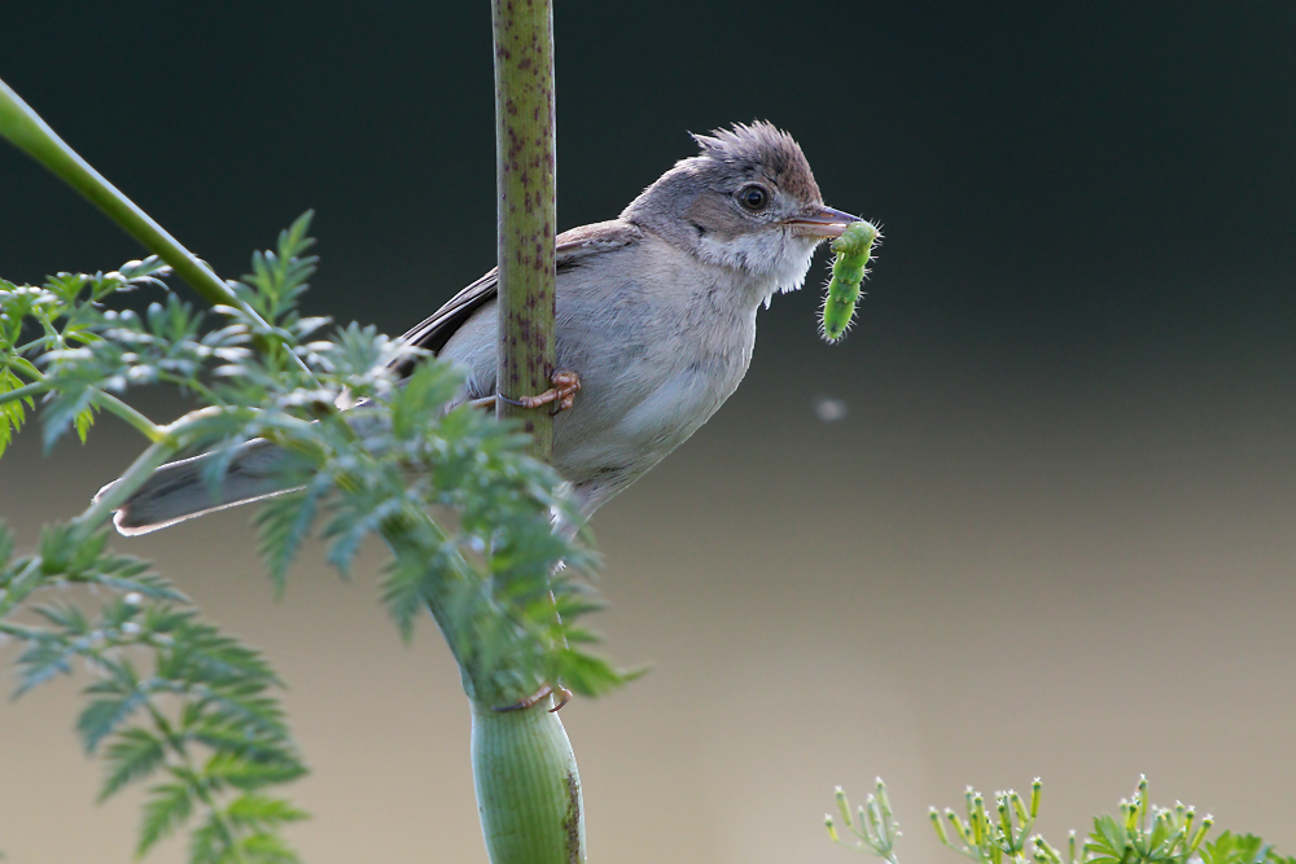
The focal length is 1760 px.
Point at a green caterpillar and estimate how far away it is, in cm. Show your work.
Pixel: (846, 279)
Edges: (828, 341), (862, 222)
Size in the image = sqrt((862 - 828)**2 + (341 - 222)**2) = 124 px
Physical size ~ 2.1 cm
Depth = focal length * physical size / size in the image = 1760 * 2.1 / 124 = 29.8 cm
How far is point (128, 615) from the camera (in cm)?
16.8
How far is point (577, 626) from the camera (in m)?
0.164
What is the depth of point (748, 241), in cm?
34.6
